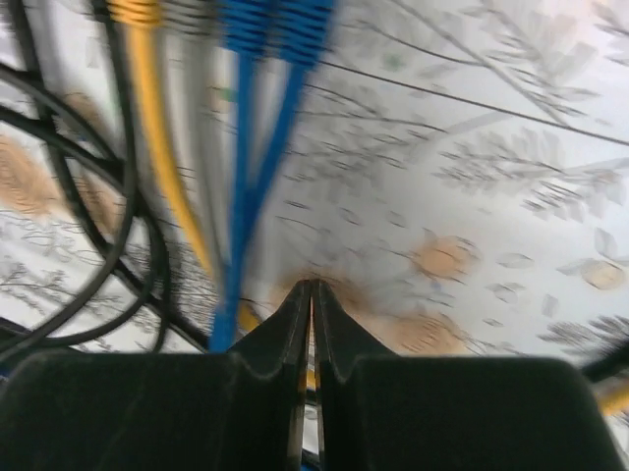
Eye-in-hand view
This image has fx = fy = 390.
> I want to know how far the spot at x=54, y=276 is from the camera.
0.197 m
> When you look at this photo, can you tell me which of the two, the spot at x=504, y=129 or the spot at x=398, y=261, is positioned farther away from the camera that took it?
the spot at x=398, y=261
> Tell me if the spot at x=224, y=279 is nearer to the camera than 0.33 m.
yep
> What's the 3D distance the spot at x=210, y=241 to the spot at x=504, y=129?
0.110 m
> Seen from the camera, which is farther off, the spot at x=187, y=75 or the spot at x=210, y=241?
the spot at x=210, y=241
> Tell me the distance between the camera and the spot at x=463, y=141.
0.108 m
